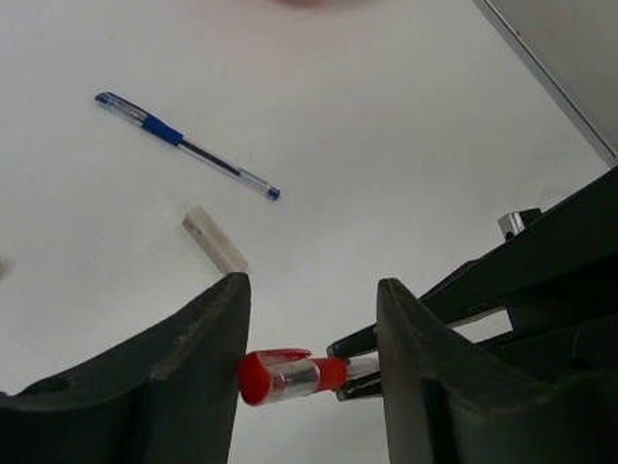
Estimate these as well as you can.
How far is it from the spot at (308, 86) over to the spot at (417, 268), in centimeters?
18.7
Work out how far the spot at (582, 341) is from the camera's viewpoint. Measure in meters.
0.148
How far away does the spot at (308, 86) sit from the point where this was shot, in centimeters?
47.9
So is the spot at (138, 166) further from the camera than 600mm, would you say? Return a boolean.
false
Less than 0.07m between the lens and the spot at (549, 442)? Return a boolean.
true
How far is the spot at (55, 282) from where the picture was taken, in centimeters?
33.8
